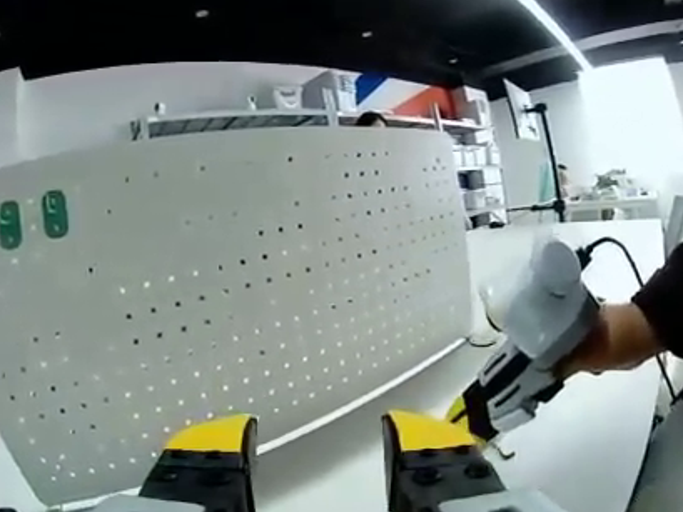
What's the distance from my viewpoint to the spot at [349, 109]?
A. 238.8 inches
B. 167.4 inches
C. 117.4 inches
C.

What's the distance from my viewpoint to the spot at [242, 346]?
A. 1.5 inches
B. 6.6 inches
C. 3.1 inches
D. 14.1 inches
D.

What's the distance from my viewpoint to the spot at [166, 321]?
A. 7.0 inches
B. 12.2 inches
B.

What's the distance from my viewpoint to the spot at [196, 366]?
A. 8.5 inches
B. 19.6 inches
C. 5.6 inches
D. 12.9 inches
D.

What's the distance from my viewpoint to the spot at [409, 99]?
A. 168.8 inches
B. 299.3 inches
A.

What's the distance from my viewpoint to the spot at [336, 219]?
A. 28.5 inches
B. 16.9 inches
B.

